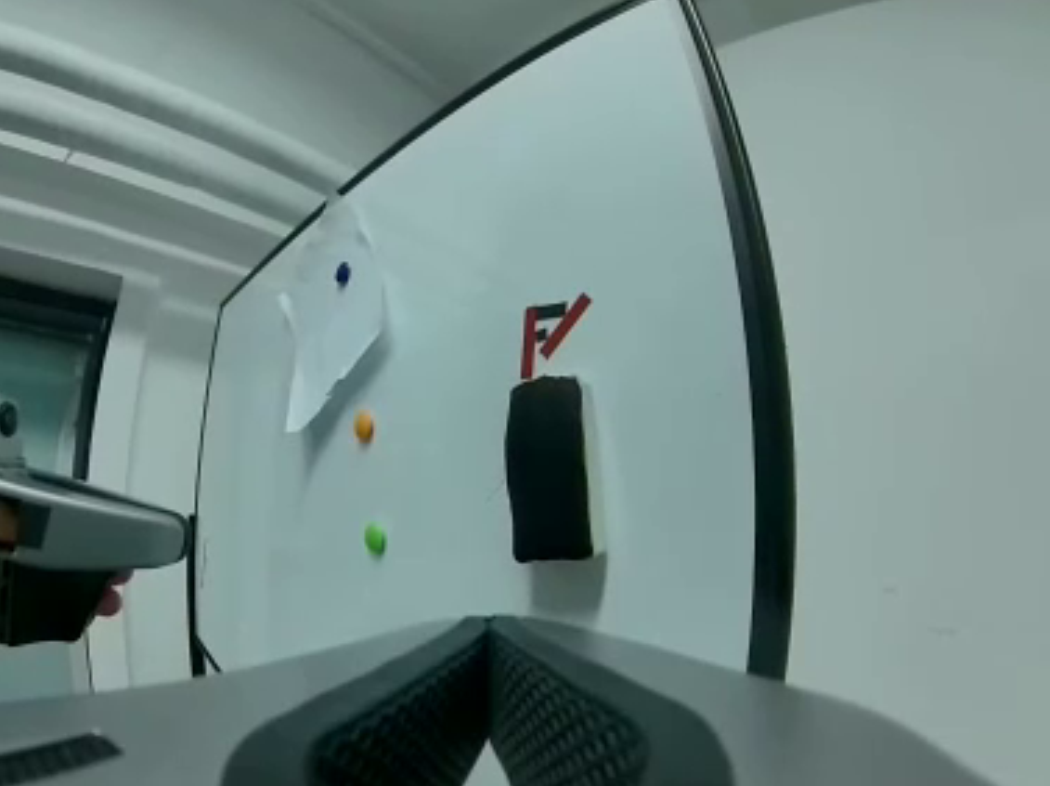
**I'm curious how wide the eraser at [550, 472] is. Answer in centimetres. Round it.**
Around 5 centimetres across.

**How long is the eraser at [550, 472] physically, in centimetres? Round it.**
I make the eraser at [550, 472] about 11 centimetres.

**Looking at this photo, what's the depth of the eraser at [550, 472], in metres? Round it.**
Roughly 0.25 metres.

